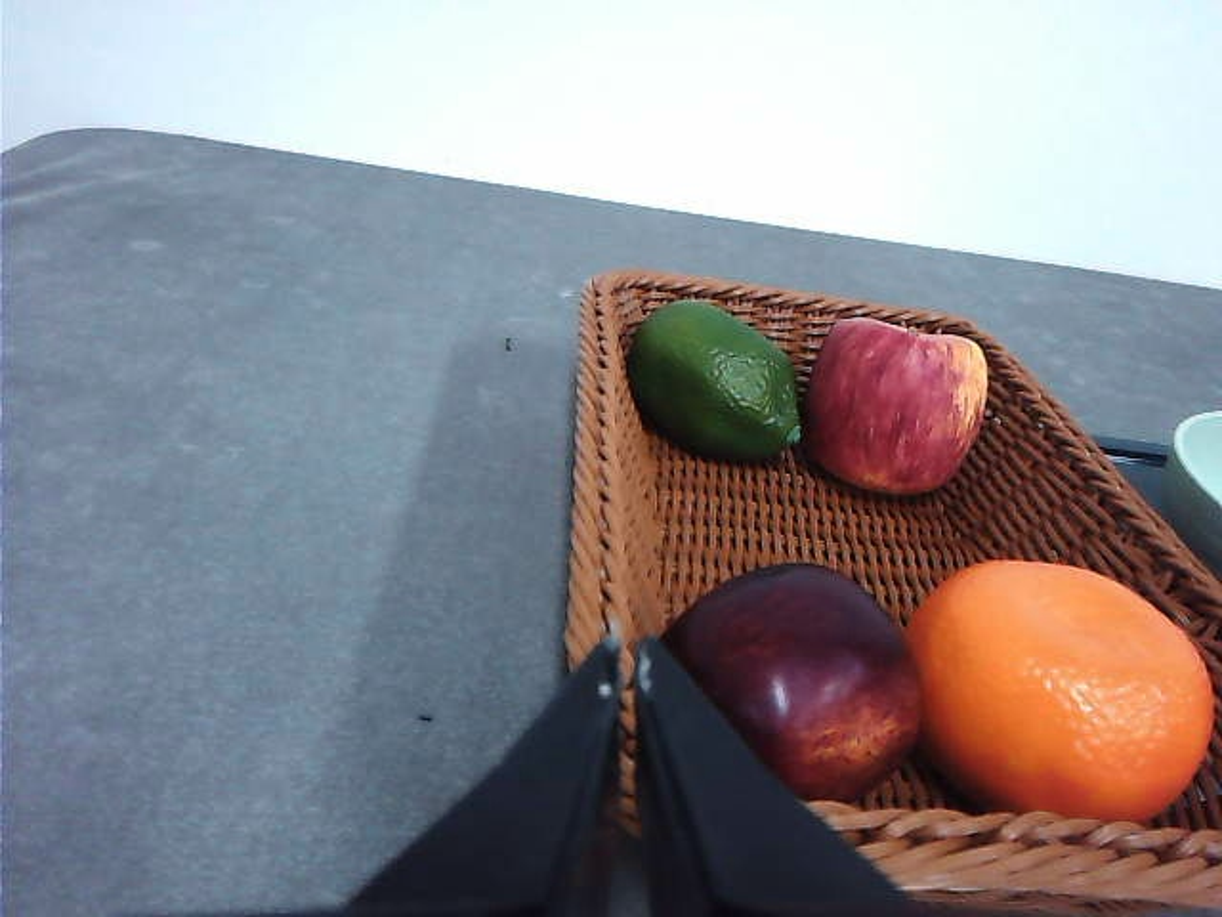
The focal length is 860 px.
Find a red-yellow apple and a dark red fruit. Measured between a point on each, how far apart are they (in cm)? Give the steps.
Red-yellow apple: at (896, 402), depth ≈ 33.4 cm
Dark red fruit: at (802, 673), depth ≈ 20.0 cm
Difference in the image plane ≈ 9.4 cm
Depth difference = 33.4 − 20.0 = 13.4 cm
Total distance = √(difference in the image plane² + depth difference²) = √(9.4² + 13.4²) = 16.4 cm
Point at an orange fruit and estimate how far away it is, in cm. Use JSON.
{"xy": [1054, 684], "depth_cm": 21.1}
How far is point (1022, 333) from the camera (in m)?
0.603
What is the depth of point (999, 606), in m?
0.231
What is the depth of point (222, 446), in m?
0.348
